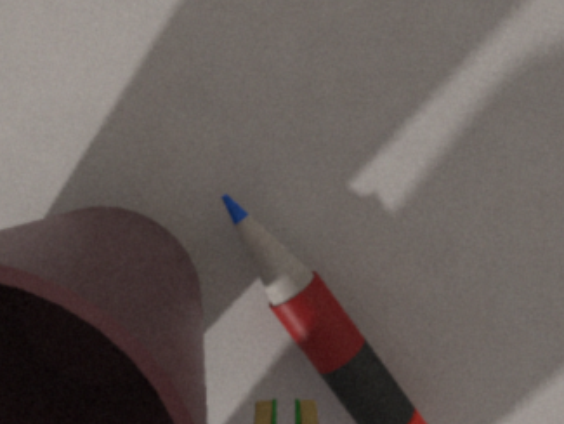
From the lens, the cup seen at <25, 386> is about 0.215 m away.
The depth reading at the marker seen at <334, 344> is 0.215 m.
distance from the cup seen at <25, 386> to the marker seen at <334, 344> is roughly 0.091 m
